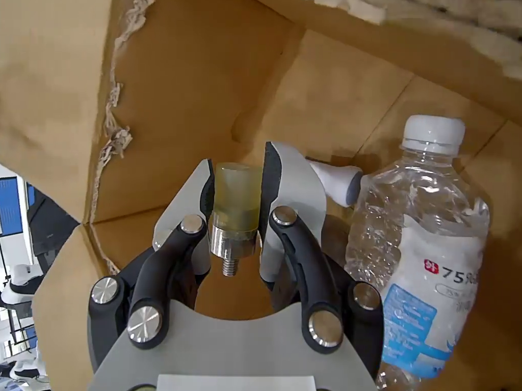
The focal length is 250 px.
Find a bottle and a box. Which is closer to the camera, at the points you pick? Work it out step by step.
Bottle: at (417, 235), depth: about 13.0 cm
Box: at (138, 56), depth: about 15.1 cm
Depths: 13.0 < 15.1
Closer to the camera: bottle
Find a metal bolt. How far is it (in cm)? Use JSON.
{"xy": [105, 289], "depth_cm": 7.0}
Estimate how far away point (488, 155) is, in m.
0.137
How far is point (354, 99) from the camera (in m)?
0.193
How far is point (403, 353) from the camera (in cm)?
13.2
